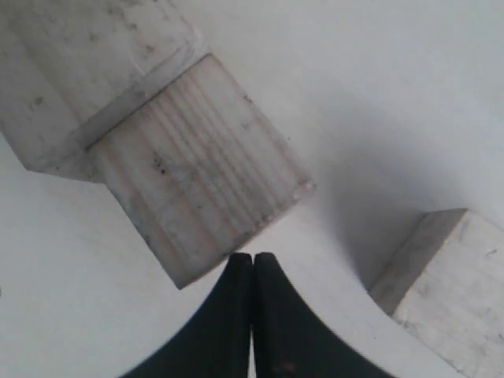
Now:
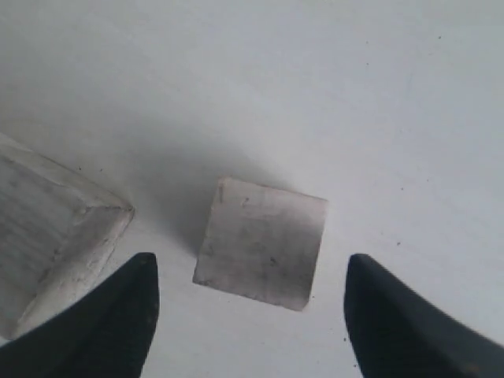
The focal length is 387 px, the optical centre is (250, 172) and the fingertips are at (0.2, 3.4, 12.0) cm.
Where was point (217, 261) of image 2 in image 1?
[430, 306]
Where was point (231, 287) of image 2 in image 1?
[435, 344]
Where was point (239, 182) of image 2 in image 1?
[489, 225]
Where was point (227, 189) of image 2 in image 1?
[472, 228]
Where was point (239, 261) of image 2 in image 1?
[456, 319]
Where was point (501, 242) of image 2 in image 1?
out of view
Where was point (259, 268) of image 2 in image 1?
[479, 339]
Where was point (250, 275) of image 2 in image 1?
[465, 341]
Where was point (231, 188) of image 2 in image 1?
[477, 229]
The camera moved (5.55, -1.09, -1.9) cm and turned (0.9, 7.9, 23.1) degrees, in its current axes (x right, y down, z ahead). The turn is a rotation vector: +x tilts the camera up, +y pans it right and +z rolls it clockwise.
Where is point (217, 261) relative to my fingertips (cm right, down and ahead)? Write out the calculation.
Same point in image 1: (430, 306)
Lens distortion: small
Corrected for the turn = (430, 306) rotated by (-0.9, -7.9, -23.1) degrees = (407, 238)
Shift in x = 407 - 217 = 190 px
Pixels from centre = 407 - 250 = 157 px
Depth = (focal length * move right - pixels from centre * move ahead) / shift = (387 * 5.55 - 157 * (-1.9)) / 190 = (2147.85 - (-298.3)) / 190 = 2446.15 / 190 = 12.9 cm
Right of the camera = (x - centre x) * depth / focal length = (217 - 250) * 12.9 / 387 = -1.1 cm
Down from the camera = (y - centre y) * depth / focal length = (261 - 172) * 12.9 / 387 = 3.0 cm
From the fingertips = (right, down, depth) - fingertips = (-1.1, 3.0, 12.9) - (0.2, 3.4, 12.0) = (-1.3, -0.4, 0.9) cm
Between the fingers? maybe
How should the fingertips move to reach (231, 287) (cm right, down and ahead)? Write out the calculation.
Same point in image 1: (435, 344)
Lens distortion: small
Corrected for the turn = (435, 344) rotated by (-0.9, -7.9, -23.1) degrees = (425, 269)
Shift in x = 425 - 231 = 194 px
Pixels from centre = 425 - 250 = 175 px
Depth = (focal length * move right - pixels from centre * move ahead) / shift = (387 * 5.55 - 175 * (-1.9)) / 194 = (2147.85 - (-332.5)) / 194 = 2480.35 / 194 = 12.8 cm
Right of the camera = (x - centre x) * depth / focal length = (231 - 250) * 12.8 / 387 = -0.6 cm
Down from the camera = (y - centre y) * depth / focal length = (287 - 172) * 12.8 / 387 = 3.8 cm
From the fingertips = (right, down, depth) - fingertips = (-0.6, 3.8, 12.8) - (0.2, 3.4, 12.0) = (-0.8, 0.4, 0.8) cm
Between the fingers? maybe
